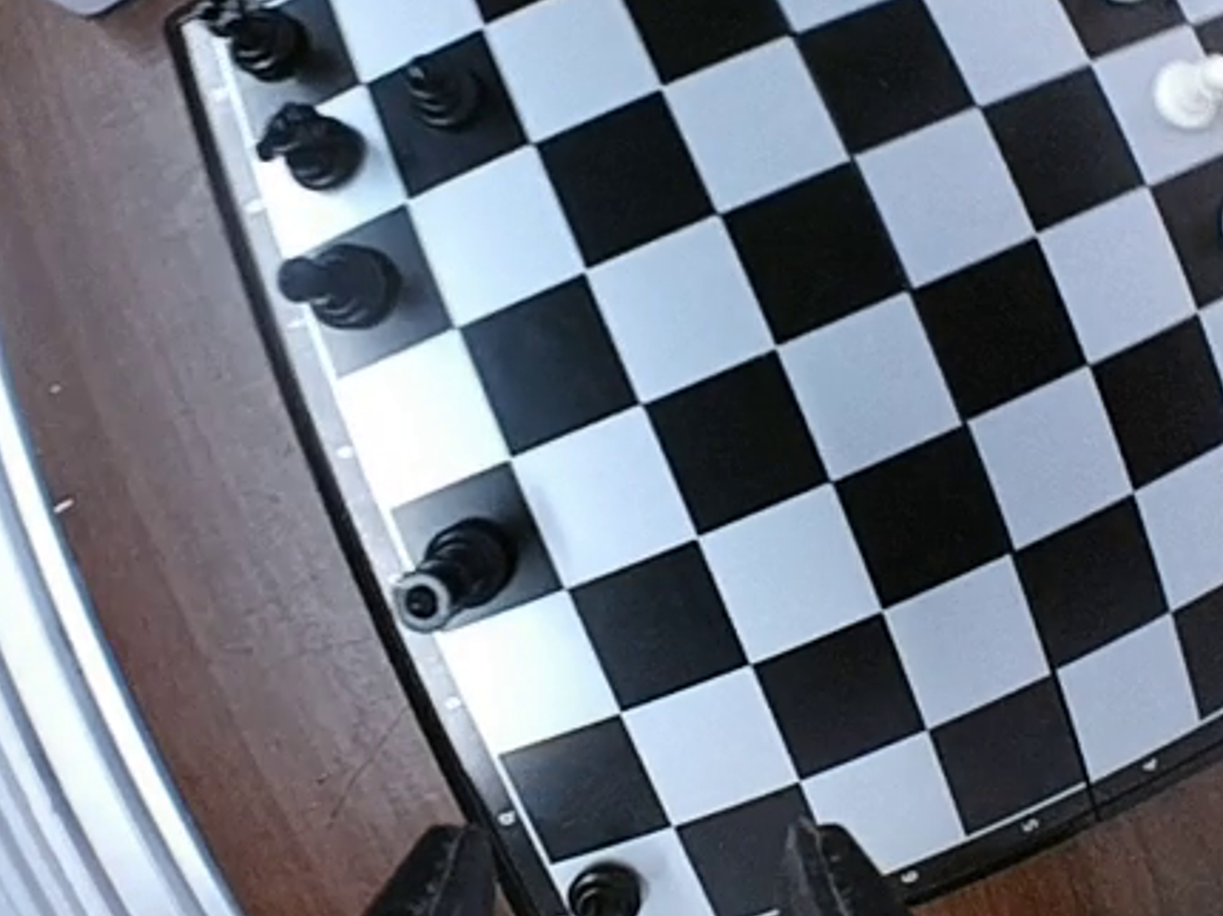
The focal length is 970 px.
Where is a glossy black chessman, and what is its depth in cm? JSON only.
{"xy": [351, 283], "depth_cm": 20.5}
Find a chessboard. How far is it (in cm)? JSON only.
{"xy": [792, 402], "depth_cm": 20.6}
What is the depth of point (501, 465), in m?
0.212
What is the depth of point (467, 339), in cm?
21.3
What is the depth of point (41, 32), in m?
0.245
